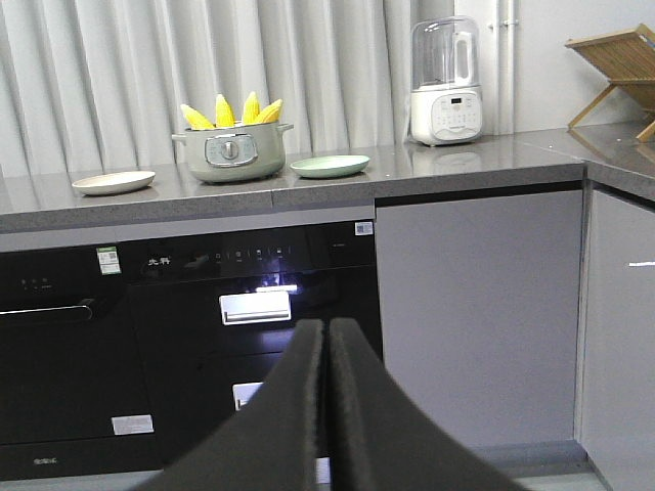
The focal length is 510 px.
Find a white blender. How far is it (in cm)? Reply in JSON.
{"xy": [446, 92], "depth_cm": 148.4}
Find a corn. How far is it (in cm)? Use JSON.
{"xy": [194, 117], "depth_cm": 128.4}
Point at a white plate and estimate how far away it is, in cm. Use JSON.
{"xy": [115, 183], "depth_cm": 121.1}
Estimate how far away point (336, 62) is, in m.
1.629
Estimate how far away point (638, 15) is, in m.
1.603
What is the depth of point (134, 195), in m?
1.200
